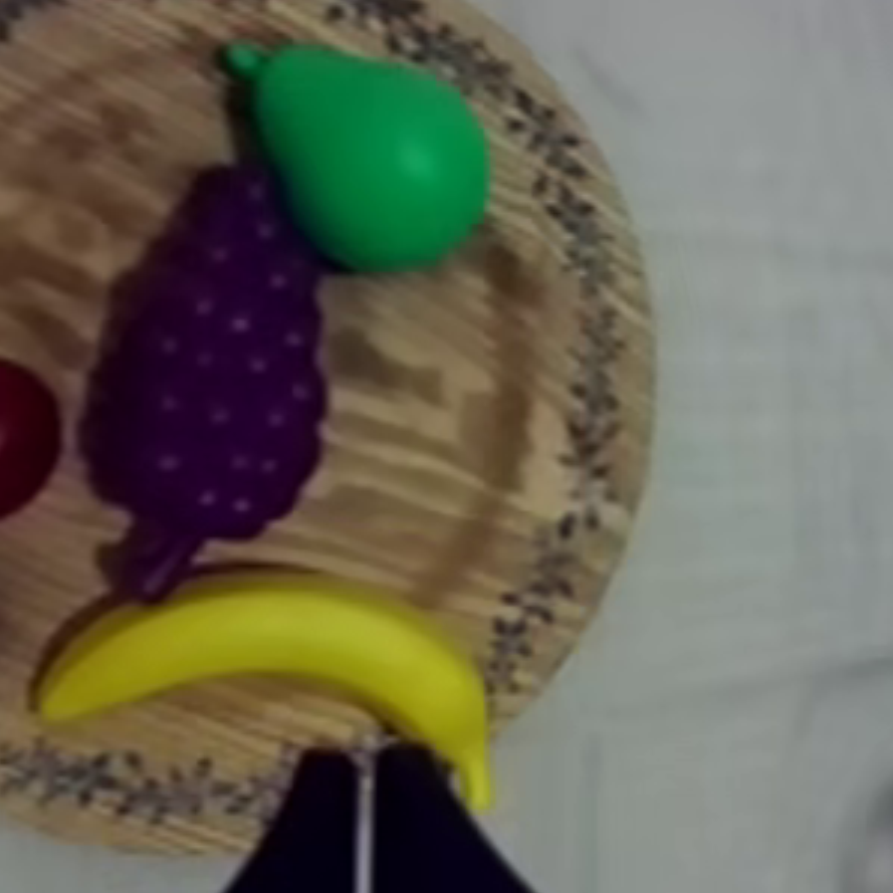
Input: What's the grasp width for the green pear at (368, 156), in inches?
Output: about 2.5 inches
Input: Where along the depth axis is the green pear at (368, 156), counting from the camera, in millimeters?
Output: about 339 millimeters
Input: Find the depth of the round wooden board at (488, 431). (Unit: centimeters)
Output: about 41.3 centimeters
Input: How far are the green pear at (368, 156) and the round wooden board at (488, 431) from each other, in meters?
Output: about 0.116 meters
